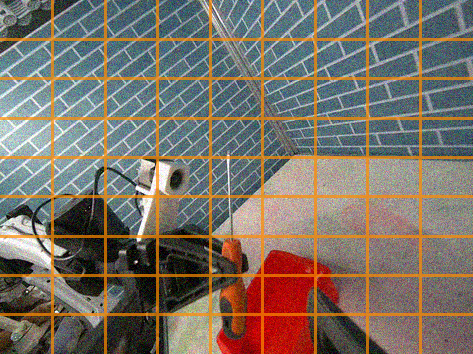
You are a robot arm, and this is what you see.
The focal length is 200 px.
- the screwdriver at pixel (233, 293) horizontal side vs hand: Right
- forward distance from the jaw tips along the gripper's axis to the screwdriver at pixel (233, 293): 5.6 cm
